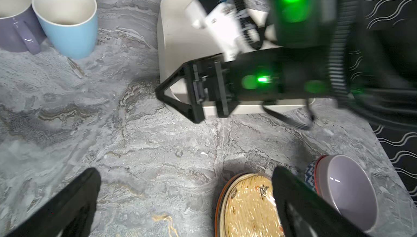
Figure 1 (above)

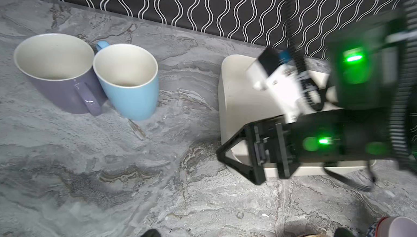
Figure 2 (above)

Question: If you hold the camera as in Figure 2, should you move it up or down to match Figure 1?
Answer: down

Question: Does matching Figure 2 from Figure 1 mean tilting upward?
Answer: yes

